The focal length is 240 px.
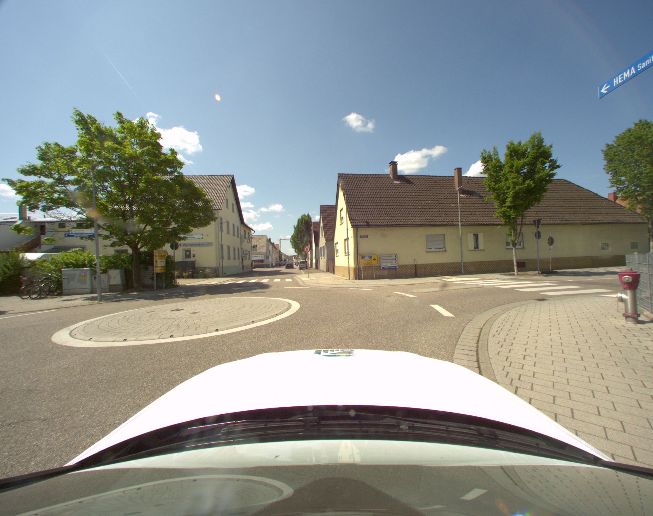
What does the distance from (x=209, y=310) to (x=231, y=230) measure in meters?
29.7

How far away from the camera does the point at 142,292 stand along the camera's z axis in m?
14.7

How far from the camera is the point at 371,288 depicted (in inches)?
488

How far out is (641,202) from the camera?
18.6 metres

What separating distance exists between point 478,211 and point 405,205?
6169 millimetres

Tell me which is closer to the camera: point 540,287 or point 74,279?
point 540,287

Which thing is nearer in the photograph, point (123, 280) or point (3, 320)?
point (3, 320)

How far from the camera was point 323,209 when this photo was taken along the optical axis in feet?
113

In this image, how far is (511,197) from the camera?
1586cm

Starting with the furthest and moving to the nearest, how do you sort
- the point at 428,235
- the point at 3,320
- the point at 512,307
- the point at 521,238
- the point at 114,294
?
1. the point at 521,238
2. the point at 428,235
3. the point at 114,294
4. the point at 3,320
5. the point at 512,307

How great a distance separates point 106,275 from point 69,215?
169 inches

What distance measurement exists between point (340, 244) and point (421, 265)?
7.17m

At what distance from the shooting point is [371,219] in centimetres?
1774

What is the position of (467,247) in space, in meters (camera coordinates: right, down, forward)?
(10.61, -0.69, 18.99)

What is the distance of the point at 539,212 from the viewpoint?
2102 cm

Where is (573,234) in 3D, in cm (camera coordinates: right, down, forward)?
(2059, -184, 2075)

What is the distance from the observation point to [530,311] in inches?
248

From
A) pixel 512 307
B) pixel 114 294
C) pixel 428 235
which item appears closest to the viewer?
pixel 512 307

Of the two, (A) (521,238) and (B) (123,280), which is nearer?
(B) (123,280)

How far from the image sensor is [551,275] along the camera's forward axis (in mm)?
15943

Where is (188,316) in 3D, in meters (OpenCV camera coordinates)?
(-3.82, 1.57, 6.54)

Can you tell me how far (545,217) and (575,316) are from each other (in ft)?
66.1

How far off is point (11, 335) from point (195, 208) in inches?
425
